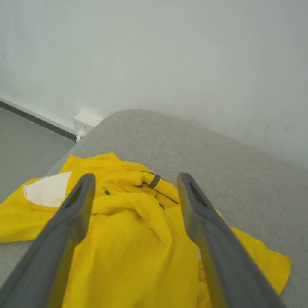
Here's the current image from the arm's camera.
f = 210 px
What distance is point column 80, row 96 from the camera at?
70.5cm
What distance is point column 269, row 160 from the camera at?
36.8cm
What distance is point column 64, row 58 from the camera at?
63.5cm
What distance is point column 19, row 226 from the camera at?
20.8cm
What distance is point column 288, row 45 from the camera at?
38.0cm
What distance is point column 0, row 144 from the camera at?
84.5cm
